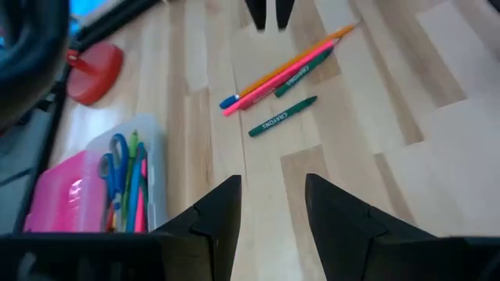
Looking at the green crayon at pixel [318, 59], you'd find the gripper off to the left in this shot.
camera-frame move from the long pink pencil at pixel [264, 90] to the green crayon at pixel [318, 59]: 2.5 in right, 1.3 in up and 0.8 in back
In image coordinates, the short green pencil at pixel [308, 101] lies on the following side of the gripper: right.
